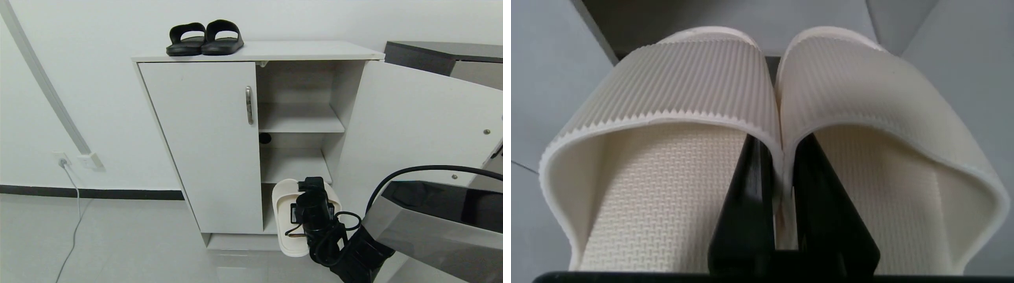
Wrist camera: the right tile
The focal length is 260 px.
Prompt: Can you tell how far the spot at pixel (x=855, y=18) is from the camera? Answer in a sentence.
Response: I'd estimate 31.6cm.

